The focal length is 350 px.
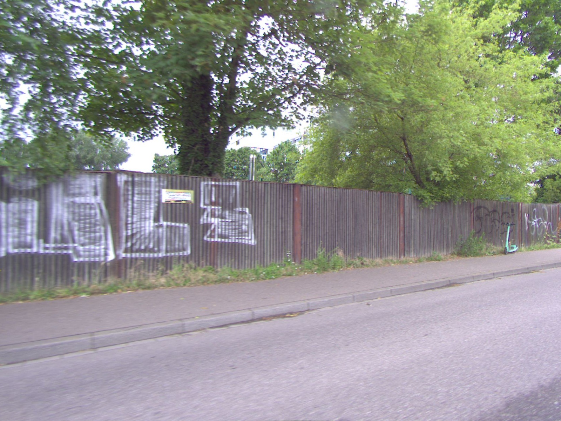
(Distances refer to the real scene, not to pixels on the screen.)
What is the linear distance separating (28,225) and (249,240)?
3920 mm

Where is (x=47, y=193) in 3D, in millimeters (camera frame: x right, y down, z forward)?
(-3853, -269, 5995)

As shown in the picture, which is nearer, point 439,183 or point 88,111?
point 88,111

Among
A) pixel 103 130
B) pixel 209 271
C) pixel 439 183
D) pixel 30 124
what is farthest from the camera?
pixel 439 183

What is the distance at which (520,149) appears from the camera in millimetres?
10420

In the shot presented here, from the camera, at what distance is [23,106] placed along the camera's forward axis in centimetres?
530

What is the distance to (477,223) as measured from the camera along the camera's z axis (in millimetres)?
13027

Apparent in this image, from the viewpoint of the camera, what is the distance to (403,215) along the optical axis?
35.2ft

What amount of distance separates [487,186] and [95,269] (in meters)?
13.5

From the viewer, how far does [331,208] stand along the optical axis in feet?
30.0

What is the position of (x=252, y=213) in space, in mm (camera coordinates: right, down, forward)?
(-628, 62, 7865)

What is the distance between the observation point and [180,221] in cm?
710

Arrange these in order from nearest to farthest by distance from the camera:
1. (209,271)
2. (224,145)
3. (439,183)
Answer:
(209,271) → (224,145) → (439,183)

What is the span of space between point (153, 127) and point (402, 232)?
7855 mm

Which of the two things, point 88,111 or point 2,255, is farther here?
point 88,111

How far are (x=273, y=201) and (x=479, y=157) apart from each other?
19.3 feet

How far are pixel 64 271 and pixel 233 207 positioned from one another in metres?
3.22

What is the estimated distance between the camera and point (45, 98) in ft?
17.9

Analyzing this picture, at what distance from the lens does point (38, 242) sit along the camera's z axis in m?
5.97

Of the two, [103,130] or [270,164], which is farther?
[270,164]

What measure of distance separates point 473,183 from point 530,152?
3562 millimetres

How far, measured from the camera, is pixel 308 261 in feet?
27.6

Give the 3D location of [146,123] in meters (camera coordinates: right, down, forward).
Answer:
(-3.59, -2.25, 9.57)
